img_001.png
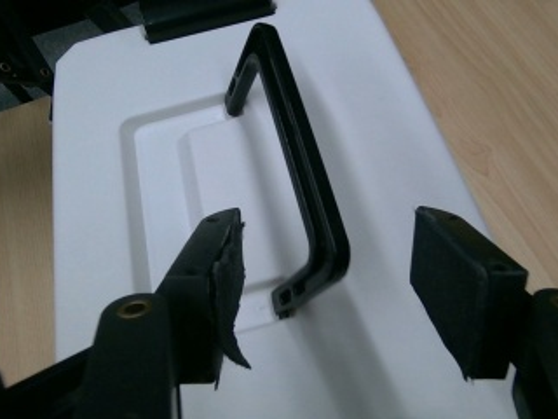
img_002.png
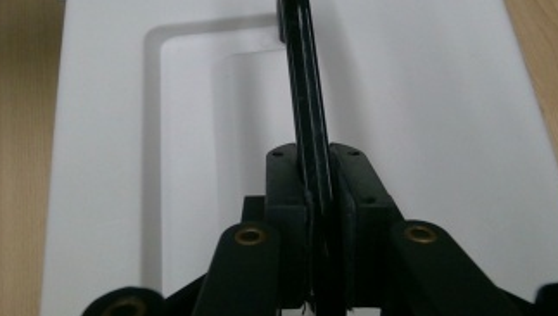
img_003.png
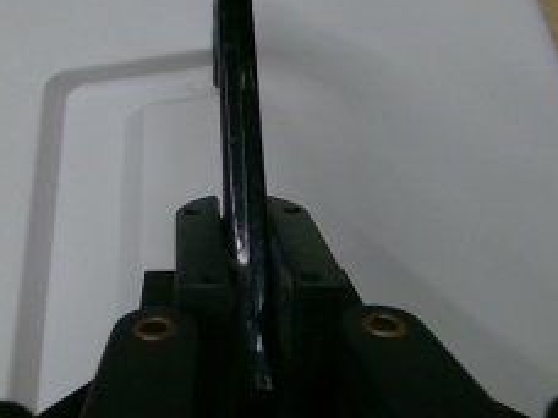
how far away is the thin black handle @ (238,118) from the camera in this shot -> approx. 9.6 cm
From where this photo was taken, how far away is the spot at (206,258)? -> approx. 8.4 cm
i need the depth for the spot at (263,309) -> approx. 8.7 cm
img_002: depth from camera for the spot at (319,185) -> approx. 8.7 cm
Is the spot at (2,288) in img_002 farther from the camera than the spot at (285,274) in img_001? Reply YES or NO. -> YES
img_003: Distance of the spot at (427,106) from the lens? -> approx. 16.5 cm
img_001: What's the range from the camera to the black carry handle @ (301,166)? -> approx. 12.3 cm
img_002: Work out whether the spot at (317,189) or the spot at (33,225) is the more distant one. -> the spot at (33,225)
